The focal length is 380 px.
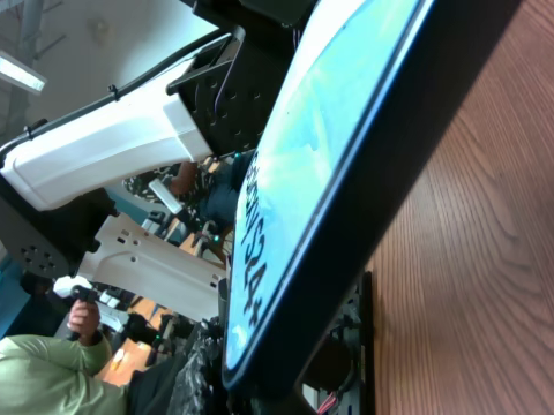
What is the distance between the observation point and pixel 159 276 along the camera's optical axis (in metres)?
0.37

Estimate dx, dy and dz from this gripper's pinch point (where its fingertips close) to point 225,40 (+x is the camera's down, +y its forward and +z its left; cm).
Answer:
(-14.6, 15.2, 2.5)

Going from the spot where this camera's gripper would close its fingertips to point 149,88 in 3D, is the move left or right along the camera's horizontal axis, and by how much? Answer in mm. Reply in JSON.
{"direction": "left", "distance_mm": 81}

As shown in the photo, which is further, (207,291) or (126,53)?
(126,53)

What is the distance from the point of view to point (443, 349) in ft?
1.36

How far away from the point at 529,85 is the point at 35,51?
5048mm

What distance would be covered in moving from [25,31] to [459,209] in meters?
4.91

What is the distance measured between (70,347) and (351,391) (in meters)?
1.23

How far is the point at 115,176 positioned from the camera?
288 mm

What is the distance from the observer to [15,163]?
0.938 feet

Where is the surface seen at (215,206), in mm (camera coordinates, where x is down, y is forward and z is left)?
(-3, 2086, 351)

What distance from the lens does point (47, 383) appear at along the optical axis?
1137mm

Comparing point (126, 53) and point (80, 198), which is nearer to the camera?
point (80, 198)

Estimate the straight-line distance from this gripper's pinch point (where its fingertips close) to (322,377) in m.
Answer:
0.40

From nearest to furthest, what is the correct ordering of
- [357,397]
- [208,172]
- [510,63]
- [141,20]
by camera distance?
[357,397] → [510,63] → [208,172] → [141,20]

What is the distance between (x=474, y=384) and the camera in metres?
0.37

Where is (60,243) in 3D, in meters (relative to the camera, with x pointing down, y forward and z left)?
(0.033, 0.325, 0.199)

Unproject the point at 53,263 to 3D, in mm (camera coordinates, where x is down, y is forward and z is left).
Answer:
(53, 336, 212)

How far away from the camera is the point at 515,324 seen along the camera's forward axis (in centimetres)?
36.7

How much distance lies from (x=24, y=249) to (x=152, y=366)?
1157 mm

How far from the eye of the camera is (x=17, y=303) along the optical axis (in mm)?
4231

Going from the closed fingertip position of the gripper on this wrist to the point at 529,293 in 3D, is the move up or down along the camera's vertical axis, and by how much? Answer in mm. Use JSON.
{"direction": "down", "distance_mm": 47}

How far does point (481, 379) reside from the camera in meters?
0.36

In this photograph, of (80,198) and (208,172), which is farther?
(208,172)

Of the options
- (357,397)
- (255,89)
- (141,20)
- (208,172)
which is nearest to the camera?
(255,89)

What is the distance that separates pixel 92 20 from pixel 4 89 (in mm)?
1367

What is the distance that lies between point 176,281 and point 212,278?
0.04m
